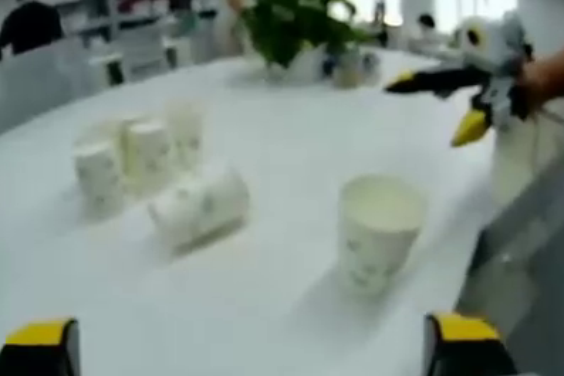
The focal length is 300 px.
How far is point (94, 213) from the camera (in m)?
0.345
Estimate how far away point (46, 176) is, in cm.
46.9
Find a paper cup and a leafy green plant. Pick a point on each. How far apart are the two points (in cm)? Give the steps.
Paper cup: pixel (212, 199), depth ≈ 28.0 cm
Leafy green plant: pixel (287, 21), depth ≈ 66.9 cm
Gap across the image ≈ 45.8 cm
Depth gap = 66.9 - 28.0 = 38.9 cm
Straight-line distance = √(gap across the image² + depth gap²) = √(45.8² + 38.9²) = 60.1 cm
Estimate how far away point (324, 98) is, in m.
0.699
